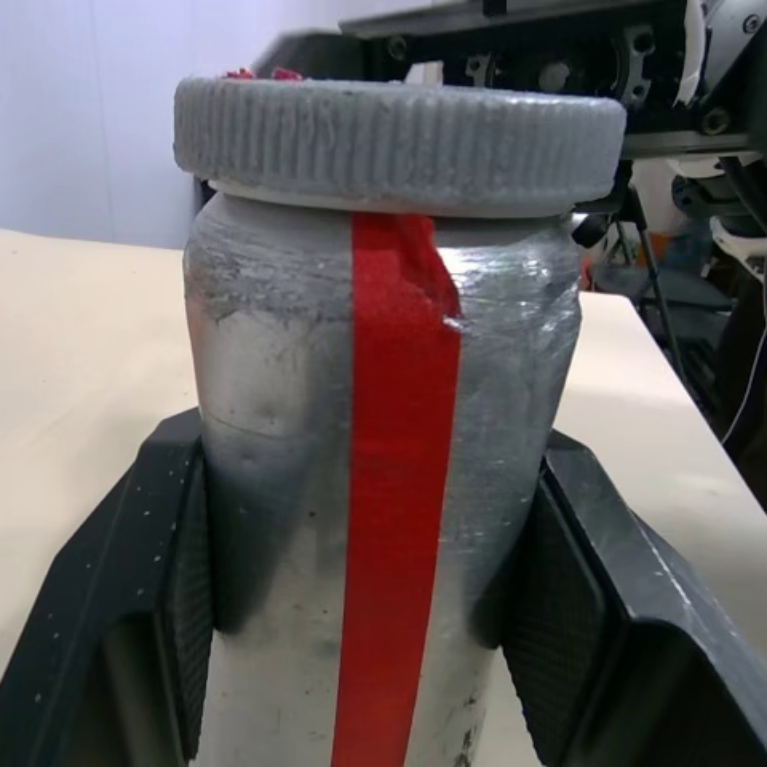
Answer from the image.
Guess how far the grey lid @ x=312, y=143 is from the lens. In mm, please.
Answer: about 58 mm
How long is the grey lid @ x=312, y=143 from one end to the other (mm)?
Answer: about 46 mm
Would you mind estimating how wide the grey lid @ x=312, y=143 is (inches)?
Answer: about 0.4 in
